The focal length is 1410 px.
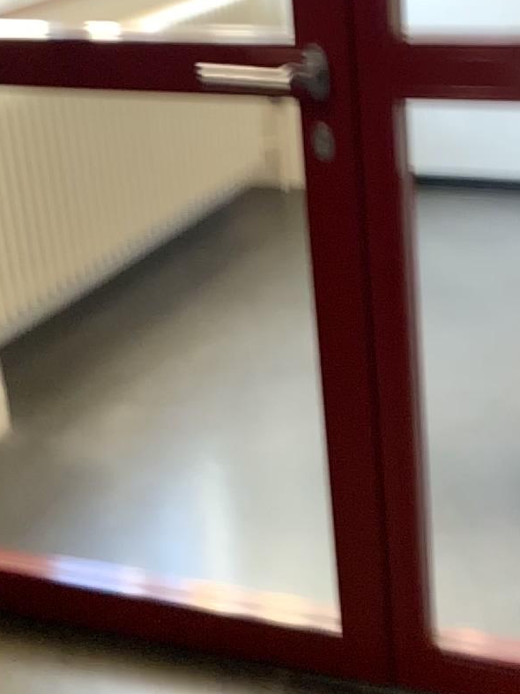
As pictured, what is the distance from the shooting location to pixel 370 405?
7.14ft

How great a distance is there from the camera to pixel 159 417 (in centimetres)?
341

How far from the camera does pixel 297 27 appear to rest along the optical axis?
6.49 feet

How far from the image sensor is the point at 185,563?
2779 mm

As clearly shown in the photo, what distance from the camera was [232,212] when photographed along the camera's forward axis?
4.77 metres

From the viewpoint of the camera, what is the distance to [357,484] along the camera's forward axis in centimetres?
224

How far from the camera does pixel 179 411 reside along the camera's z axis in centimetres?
343

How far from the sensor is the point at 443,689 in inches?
91.1

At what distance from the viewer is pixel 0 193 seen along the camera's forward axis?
362 cm
